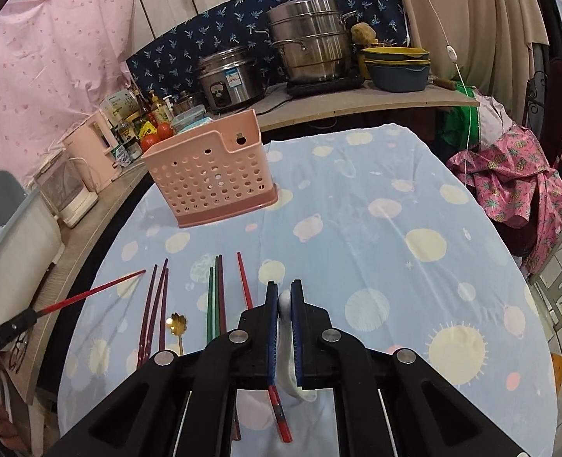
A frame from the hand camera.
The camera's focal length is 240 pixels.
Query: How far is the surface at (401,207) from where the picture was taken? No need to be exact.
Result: 0.31 meters
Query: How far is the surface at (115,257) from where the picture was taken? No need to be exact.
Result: 0.40 meters
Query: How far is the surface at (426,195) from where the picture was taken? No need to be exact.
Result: 0.31 meters
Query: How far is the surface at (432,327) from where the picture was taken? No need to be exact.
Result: 0.18 meters
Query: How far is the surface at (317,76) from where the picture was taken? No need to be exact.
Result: 0.71 meters
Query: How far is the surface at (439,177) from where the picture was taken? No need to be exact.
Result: 0.33 meters
